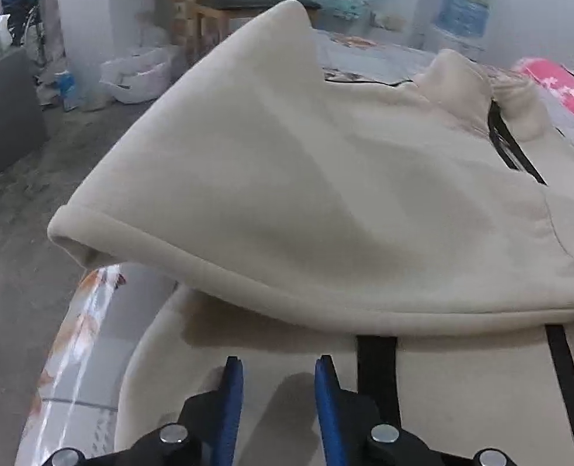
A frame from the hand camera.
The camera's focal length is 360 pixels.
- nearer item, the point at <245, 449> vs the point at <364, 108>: The point at <245, 449>.
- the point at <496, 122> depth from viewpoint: 12 inches.
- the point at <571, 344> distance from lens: 6 inches.
